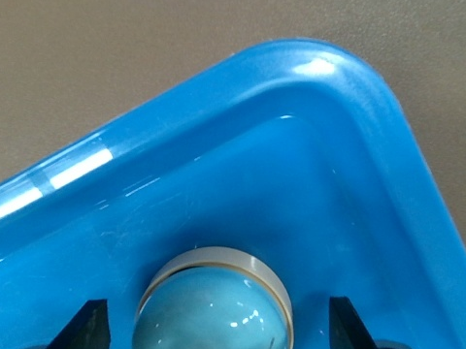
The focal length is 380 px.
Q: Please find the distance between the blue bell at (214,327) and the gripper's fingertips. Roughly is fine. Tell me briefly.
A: Right now, the blue bell at (214,327) is 4 cm from the gripper tips.
